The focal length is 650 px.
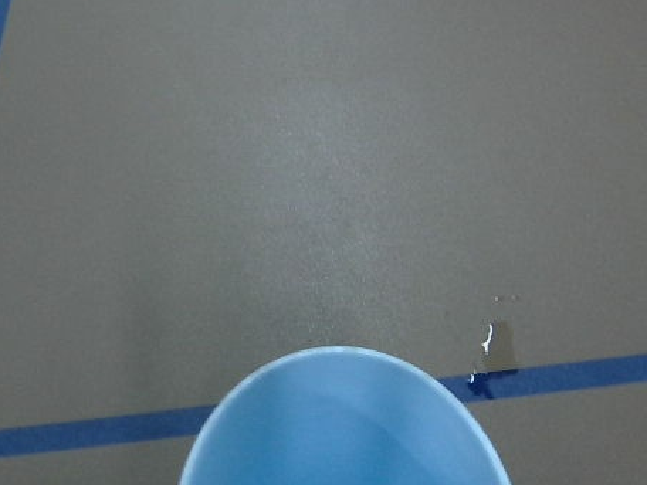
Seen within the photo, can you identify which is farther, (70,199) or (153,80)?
(153,80)

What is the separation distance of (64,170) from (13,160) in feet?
0.085

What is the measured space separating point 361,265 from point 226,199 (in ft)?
0.213

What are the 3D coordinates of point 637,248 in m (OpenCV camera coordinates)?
(0.122, 0.002, 0.262)

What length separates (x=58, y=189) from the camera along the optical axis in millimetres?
281

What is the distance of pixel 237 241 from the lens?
26.6 cm

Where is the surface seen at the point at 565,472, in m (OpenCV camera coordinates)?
(0.079, 0.075, 0.219)

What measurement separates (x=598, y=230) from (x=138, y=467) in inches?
7.71

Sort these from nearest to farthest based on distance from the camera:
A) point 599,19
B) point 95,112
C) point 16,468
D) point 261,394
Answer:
1. point 261,394
2. point 16,468
3. point 95,112
4. point 599,19

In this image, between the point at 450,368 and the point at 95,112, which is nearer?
the point at 450,368

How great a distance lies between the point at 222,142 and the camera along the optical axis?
293 mm

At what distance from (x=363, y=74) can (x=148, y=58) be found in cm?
10.8

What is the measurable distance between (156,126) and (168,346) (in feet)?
0.361

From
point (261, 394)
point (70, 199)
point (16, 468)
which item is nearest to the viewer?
point (261, 394)

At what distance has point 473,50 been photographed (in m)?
0.320

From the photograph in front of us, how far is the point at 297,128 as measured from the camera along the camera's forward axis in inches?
11.69

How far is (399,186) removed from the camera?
279 mm

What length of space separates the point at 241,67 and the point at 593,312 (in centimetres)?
19.2

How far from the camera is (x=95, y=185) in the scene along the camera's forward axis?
0.927 ft

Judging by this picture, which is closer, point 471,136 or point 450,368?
point 450,368

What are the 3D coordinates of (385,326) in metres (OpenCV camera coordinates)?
(0.023, 0.031, 0.246)

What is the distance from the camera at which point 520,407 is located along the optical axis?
230 millimetres

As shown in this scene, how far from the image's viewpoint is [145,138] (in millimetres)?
296
